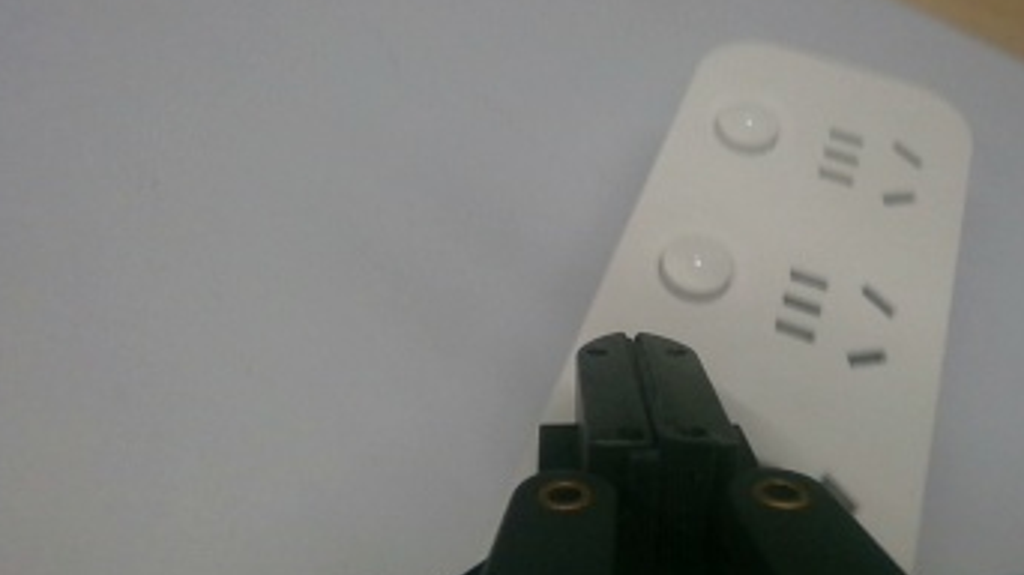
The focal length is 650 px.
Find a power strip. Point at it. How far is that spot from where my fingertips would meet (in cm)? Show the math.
Where the fingertips would meet: at (609, 397), depth ≈ 11.2 cm
Power strip: at (782, 265), depth ≈ 13.0 cm
Ahead = object depth - fingertip depth = 13.0 - 11.2 = 1.8 cm
Right of the fingertips ≈ 3.6 cm
Down from the fingertips ≈ -2.5 cm
Total distance = sqrt(ahead^2 + right^2 + down^2) = sqrt(1.8^2 + 3.6^2 + (-2.5)^2) = 4.7 cm
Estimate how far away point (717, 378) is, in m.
0.118
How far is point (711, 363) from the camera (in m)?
0.120
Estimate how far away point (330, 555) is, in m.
0.132
